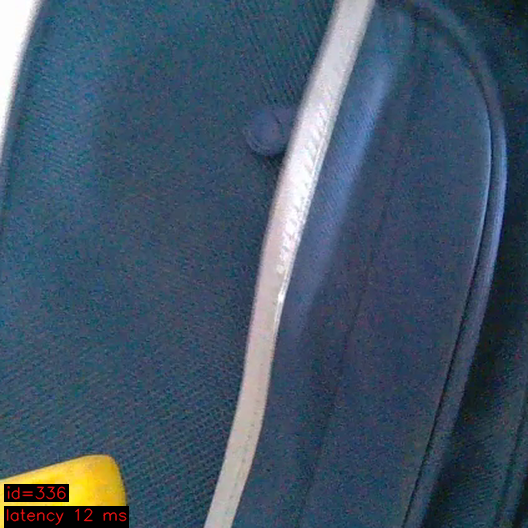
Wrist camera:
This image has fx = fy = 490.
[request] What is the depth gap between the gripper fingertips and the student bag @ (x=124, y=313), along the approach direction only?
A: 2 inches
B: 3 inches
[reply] B: 3 inches
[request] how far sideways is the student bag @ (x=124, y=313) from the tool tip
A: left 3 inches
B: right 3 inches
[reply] A: left 3 inches
